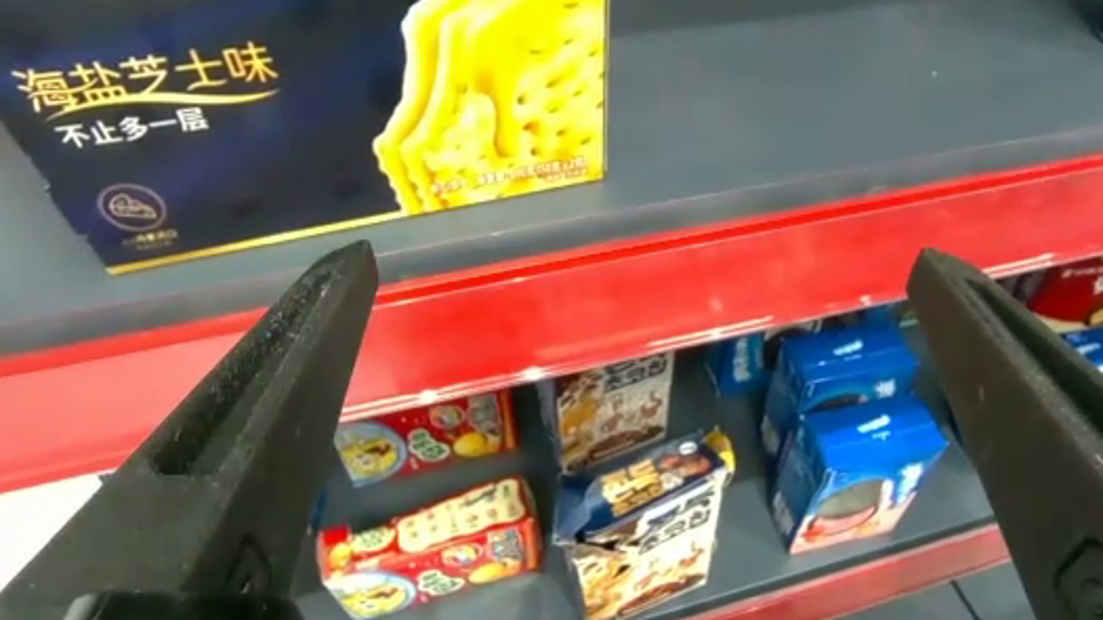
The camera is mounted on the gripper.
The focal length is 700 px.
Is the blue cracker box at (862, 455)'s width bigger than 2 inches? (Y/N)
Y
